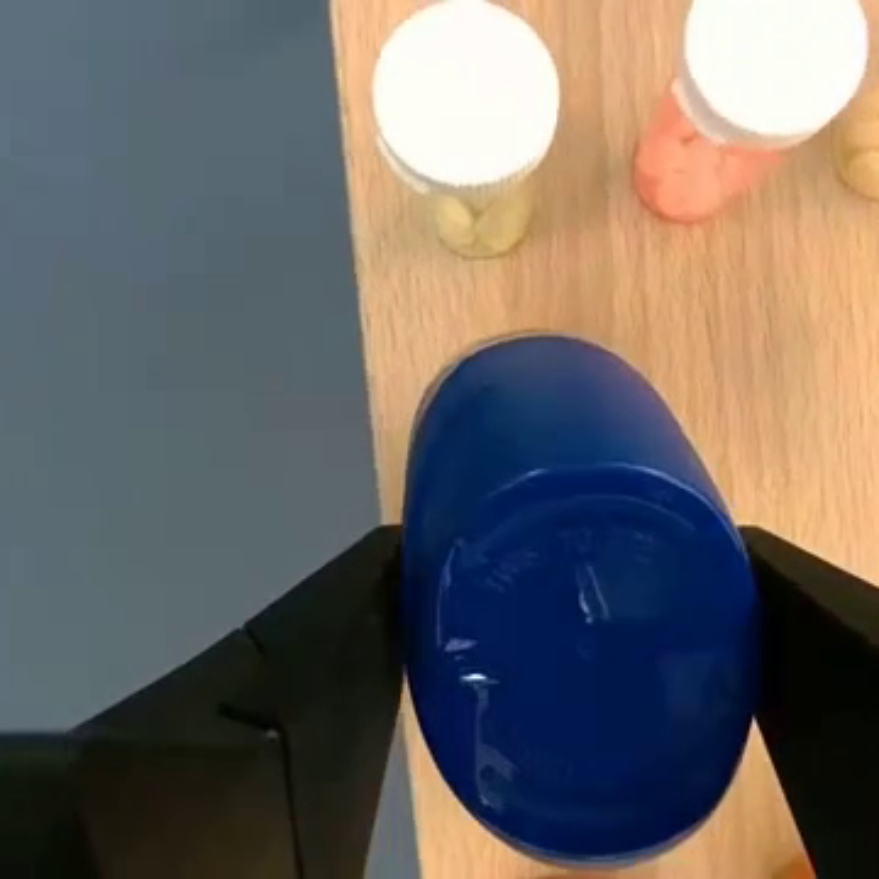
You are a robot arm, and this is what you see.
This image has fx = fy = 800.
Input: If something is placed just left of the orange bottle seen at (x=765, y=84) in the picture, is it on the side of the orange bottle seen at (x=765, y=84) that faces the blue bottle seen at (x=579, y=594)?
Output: Yes
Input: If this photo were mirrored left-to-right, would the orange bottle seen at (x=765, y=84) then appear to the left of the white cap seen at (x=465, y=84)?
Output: Yes
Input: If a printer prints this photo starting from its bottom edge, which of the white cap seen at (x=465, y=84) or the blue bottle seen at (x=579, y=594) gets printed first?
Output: The blue bottle
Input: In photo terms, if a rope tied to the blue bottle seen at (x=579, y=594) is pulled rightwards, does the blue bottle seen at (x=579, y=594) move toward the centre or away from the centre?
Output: Away from the centre
